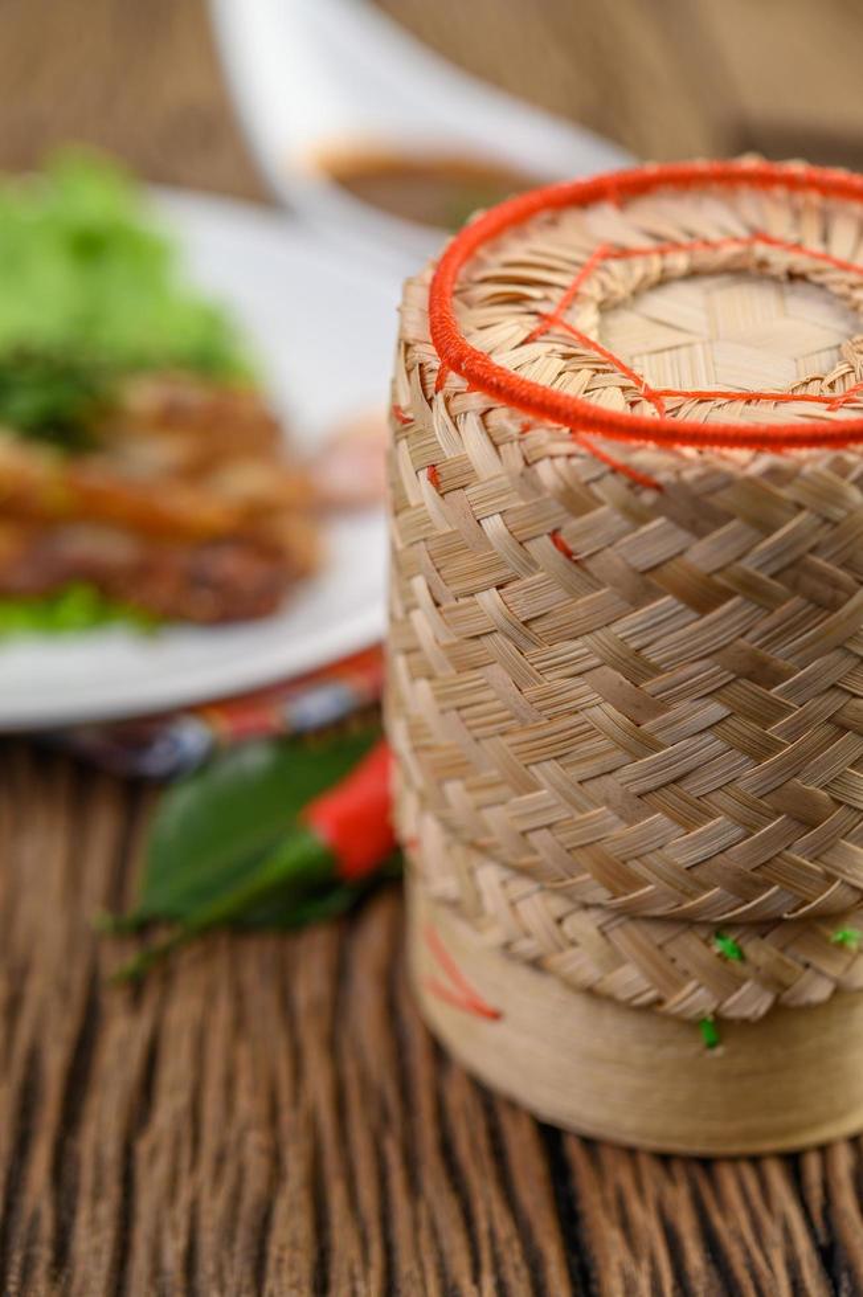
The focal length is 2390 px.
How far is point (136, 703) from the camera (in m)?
0.614
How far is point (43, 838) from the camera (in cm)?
60.8
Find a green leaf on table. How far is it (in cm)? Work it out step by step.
Pixel: (234, 818)
Endpoints: (129, 916), (369, 725)
Size in pixels = sqrt((369 - 129)^2 + (916 - 725)^2) = 307 px
Actual size: about 7.8 cm
Depth = focal length * actual size / size in pixels = 2390 * 7.8 / 307 = 60.7 cm
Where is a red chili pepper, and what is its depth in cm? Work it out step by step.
Pixel: (303, 855)
Endpoints: (115, 980), (388, 794)
Size in pixels = sqrt((388 - 115)^2 + (980 - 794)^2) = 330 px
Actual size: about 8.0 cm
Depth = focal length * actual size / size in pixels = 2390 * 8.0 / 330 = 57.9 cm
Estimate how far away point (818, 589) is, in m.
0.458
